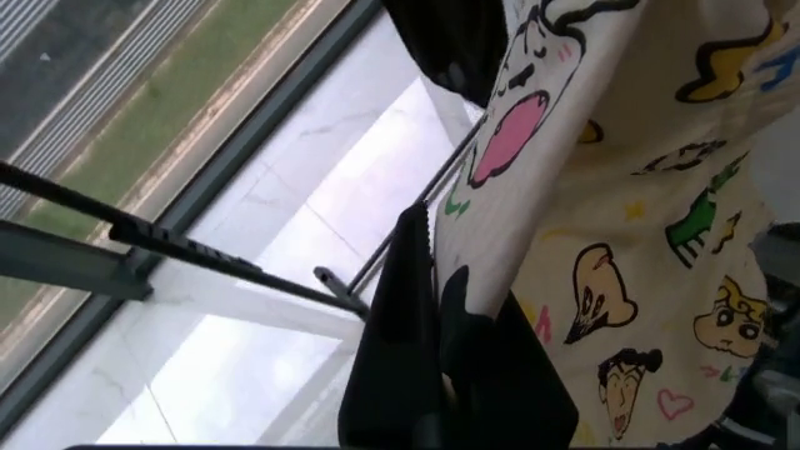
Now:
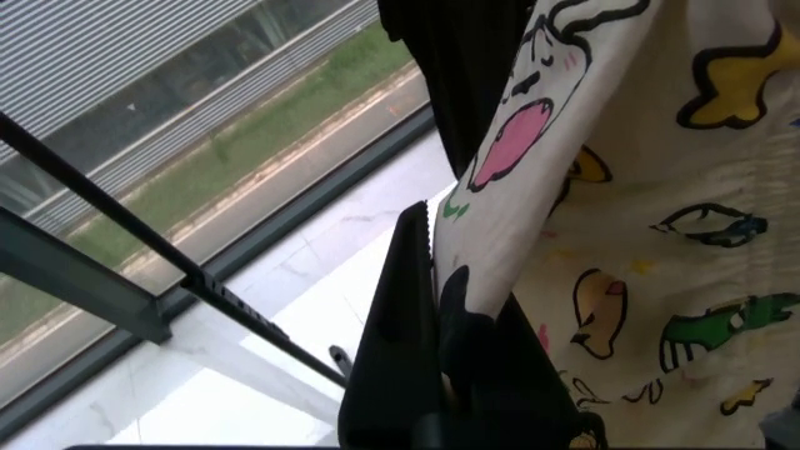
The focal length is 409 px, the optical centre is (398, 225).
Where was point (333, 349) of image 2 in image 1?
[318, 270]
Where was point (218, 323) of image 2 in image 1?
[196, 268]
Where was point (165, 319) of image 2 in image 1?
[141, 275]
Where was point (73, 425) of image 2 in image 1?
[81, 392]
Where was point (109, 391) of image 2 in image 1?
[106, 355]
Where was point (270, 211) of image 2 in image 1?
[221, 142]
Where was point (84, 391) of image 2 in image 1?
[82, 360]
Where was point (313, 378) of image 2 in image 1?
[304, 302]
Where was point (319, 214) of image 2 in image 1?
[274, 134]
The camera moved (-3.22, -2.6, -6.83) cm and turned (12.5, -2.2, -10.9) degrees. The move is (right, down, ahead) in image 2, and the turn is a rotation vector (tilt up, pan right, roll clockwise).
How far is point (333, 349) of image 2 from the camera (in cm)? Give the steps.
Same point in image 1: (318, 270)
Lens distortion: small
Without the rotation = (318, 270) rotated by (-12.5, 2.2, 10.9) degrees = (315, 347)
Parallax in x = 315 - 333 = -18 px
Pixels from centre = 315 - 398 = -83 px
Depth = (focal length * move right - pixels from centre * move ahead) / parallax = (409 * (-3.22) - (-83) * (-6.83)) / (-18) = (-1316.98 - 566.89) / (-18) = -1883.87 / (-18) = 104.7 cm
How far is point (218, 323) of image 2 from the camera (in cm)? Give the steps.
Same point in image 1: (196, 268)
Lens distortion: small
Without the rotation = (196, 268) rotated by (-12.5, 2.2, 10.9) degrees = (195, 320)
Parallax in x = 195 - 218 = -23 px
Pixels from centre = 195 - 398 = -203 px
Depth = (focal length * move right - pixels from centre * move ahead) / parallax = (409 * (-3.22) - (-203) * (-6.83)) / (-23) = (-1316.98 - 1386.49) / (-23) = -2703.47 / (-23) = 117.5 cm
